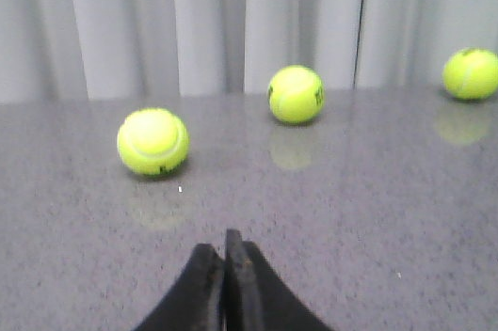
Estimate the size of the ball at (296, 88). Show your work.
Physical size ~ 7.0 cm
Edges: (296, 65), (296, 123)
Size in the image = 123 - 65 = 58 px
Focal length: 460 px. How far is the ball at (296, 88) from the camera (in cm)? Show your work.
Distance = focal length * physical size / size in the image = 460 * 7.0 / 58 = 55.5 cm
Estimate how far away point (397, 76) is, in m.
0.68
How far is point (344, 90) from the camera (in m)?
0.68
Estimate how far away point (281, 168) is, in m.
0.47
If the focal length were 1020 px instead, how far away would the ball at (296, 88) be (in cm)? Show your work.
Distance = focal length * physical size / size in the image = 1020 * 7.0 / 58 = 123.1 cm
